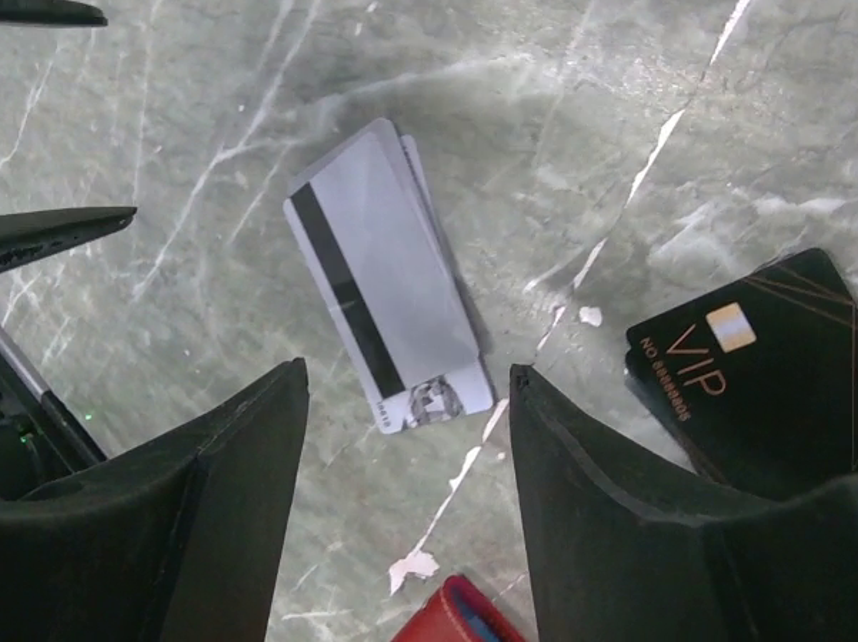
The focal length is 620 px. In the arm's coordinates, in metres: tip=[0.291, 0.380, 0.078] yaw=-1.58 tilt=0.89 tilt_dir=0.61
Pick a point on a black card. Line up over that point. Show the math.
Black card: at (767, 381)
Spot straight below the gripper: (524, 326)
Offset right in the image ≈ 0.071 m
Offset up in the image ≈ -0.004 m
Image right, in the arm's axes = (cos(yaw), sin(yaw)) = (cos(-1.58), sin(-1.58)) = (-0.009, -1.000)
Image up, in the arm's axes = (-sin(yaw), cos(yaw)) = (1.000, -0.009)
Move = offset right × image right + offset up × image up = 0.071 × (-0.009, -1.000) + (-0.004) × (1.000, -0.009) = (-0.005, -0.071) m
Goal = tip + move = (0.291, 0.380) + (-0.005, -0.071) = (0.286, 0.309) m
Length of the move = √((-0.005)² + (-0.071)²) = 0.071 m
Lined up before the move (within 0.02 m)? 0.071 ≥ 0.02, so no
